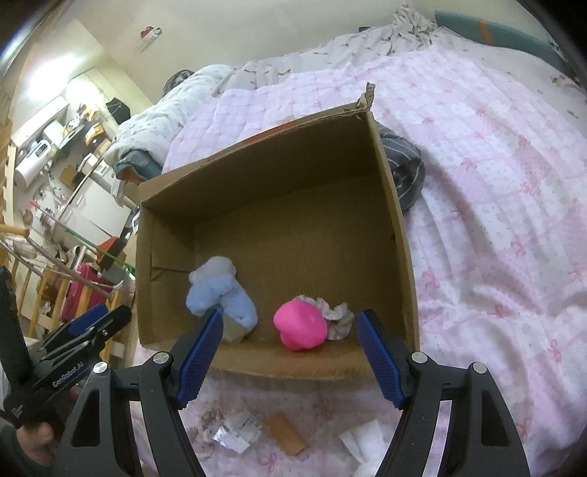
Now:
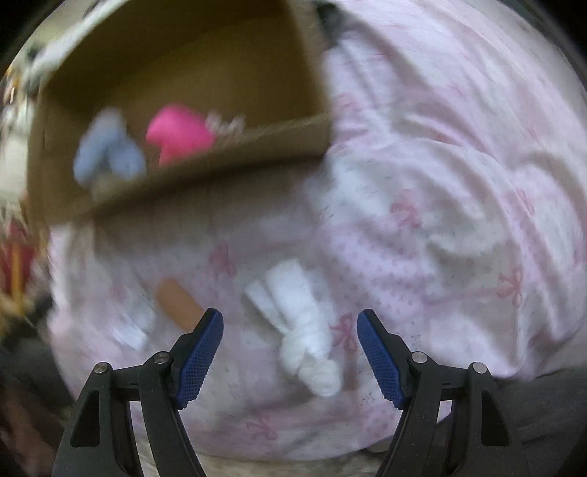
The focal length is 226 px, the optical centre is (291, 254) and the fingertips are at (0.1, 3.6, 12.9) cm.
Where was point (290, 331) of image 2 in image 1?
[365, 462]
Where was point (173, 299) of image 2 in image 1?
[280, 428]
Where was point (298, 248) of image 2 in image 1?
[380, 414]
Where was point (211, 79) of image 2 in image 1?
[314, 238]
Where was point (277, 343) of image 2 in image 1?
[352, 465]
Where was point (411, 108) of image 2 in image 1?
[478, 278]
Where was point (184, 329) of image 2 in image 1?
[285, 450]
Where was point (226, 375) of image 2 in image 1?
out of view
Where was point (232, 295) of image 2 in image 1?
[326, 432]
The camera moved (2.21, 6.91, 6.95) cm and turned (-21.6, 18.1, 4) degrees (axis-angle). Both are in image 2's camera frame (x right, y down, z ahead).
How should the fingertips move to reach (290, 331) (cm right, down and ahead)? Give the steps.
Match in image 1: (365, 462)
Lens distortion: too large to triangulate
Depth by eye ≈ 11.9 cm
Right of the camera ≈ -0.1 cm
Down from the camera ≈ 4.2 cm
From the fingertips = (right, down, depth) - fingertips = (-0.1, 4.2, 11.9) - (0.1, 3.6, 12.9) = (-0.2, 0.6, -1.0) cm
Between the fingers? yes
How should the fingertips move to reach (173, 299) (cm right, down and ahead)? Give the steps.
Match in image 1: (280, 428)
Lens distortion: too large to triangulate
Depth by eye ≈ 15.1 cm
Right of the camera ≈ -8.9 cm
Down from the camera ≈ 3.4 cm
From the fingertips = (right, down, depth) - fingertips = (-8.9, 3.4, 15.1) - (0.1, 3.6, 12.9) = (-9.0, -0.2, 2.2) cm
Between the fingers? no
